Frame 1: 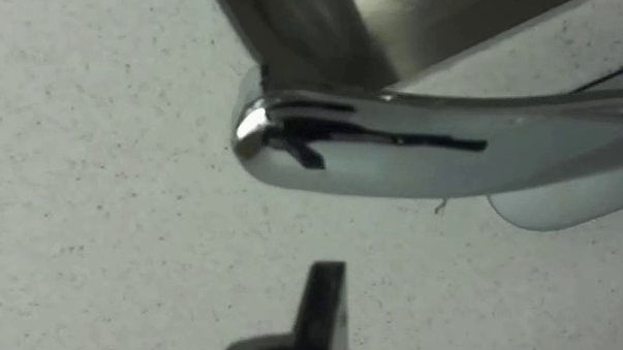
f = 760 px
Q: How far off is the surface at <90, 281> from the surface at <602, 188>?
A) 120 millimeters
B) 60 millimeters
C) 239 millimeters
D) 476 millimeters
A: C
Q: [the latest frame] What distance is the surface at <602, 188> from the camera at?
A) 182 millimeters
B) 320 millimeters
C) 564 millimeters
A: B
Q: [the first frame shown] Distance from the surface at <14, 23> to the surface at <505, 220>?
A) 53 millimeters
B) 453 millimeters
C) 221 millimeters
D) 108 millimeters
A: C
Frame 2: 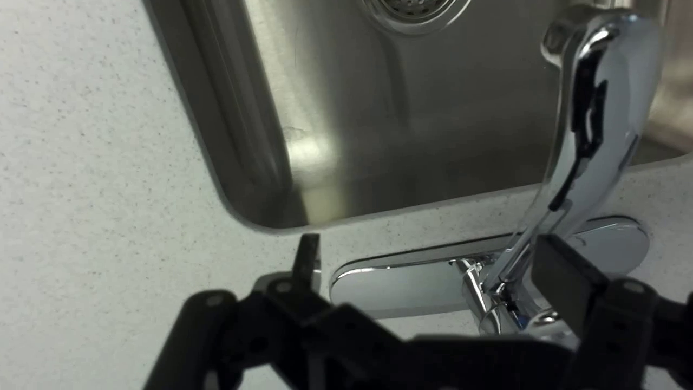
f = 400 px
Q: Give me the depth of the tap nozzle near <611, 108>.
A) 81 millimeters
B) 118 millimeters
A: B
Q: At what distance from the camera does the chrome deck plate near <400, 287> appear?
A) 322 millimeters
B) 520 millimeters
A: A
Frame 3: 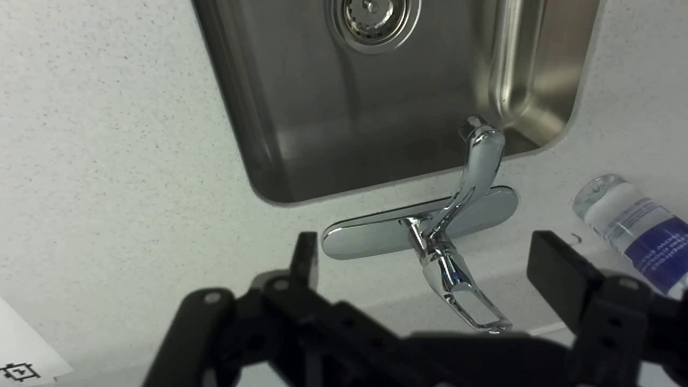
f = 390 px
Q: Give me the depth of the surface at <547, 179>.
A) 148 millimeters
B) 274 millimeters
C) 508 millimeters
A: C
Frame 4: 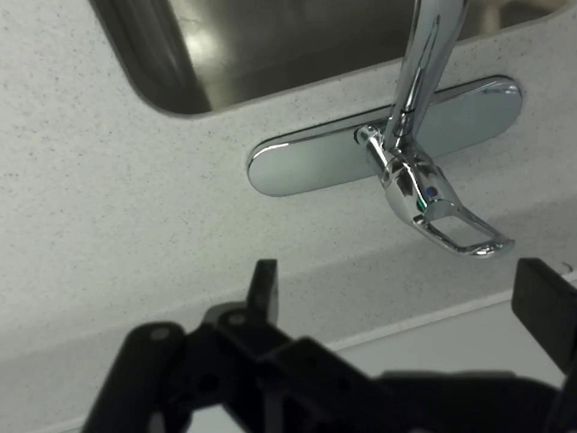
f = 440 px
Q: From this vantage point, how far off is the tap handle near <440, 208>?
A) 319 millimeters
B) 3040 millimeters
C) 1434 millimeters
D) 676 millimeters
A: A
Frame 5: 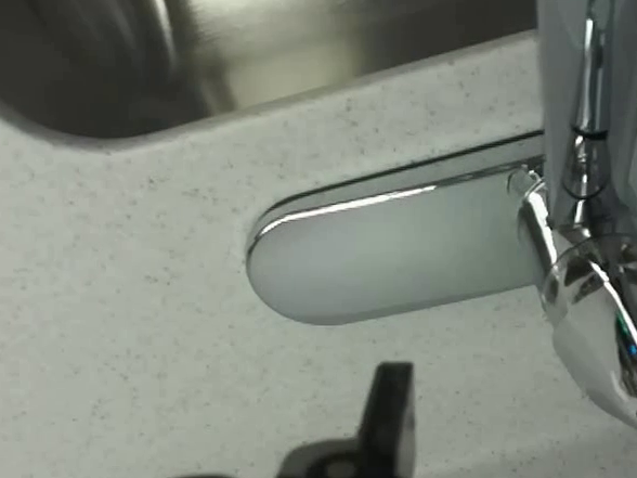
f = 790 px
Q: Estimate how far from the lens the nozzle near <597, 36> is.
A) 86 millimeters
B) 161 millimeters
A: B
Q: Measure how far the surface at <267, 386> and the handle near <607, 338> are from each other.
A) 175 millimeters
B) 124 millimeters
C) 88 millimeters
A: A
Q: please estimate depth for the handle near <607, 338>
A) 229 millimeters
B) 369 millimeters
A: A
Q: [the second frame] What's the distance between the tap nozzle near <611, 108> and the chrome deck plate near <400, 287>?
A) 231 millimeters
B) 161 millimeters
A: A
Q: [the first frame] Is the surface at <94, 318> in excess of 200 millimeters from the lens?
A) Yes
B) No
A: A
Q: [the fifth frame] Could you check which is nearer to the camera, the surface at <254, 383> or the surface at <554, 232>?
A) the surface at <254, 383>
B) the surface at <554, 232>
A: B
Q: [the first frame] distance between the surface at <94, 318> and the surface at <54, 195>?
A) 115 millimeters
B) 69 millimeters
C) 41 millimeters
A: B
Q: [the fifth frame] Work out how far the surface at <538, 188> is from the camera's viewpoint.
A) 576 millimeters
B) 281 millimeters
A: B
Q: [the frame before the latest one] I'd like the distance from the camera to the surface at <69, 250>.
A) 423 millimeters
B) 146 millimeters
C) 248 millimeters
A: A
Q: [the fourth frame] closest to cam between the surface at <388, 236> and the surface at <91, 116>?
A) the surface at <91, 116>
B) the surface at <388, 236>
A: A
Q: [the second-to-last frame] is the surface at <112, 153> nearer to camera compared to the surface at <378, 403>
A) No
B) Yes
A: A
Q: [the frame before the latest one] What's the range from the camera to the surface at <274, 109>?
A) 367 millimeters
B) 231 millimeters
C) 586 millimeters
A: A
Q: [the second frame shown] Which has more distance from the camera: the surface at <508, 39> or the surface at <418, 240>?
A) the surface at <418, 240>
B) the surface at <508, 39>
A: B
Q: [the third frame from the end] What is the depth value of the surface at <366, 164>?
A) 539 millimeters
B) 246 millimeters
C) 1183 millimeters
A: A
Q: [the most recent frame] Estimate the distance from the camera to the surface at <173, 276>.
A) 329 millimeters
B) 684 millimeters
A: A
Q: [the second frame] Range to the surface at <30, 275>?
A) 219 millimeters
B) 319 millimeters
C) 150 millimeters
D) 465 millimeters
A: B
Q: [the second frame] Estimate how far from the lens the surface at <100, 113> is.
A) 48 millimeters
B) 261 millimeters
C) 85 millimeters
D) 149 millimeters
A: B
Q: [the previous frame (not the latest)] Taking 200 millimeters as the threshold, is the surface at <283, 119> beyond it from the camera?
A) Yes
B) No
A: A
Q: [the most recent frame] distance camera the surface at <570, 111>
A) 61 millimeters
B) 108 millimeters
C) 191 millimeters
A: C
